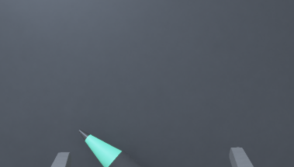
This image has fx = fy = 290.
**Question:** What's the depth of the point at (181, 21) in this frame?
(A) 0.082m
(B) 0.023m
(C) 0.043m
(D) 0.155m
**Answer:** D

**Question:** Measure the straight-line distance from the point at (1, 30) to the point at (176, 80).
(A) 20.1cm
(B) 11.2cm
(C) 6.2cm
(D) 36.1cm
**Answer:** B

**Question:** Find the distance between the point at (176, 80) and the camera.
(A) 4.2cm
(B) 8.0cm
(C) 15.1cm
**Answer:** C

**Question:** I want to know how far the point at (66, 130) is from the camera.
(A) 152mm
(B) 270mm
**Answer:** A

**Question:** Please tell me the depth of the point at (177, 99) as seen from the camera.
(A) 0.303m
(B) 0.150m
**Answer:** B

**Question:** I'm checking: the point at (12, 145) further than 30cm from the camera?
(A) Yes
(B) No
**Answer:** B

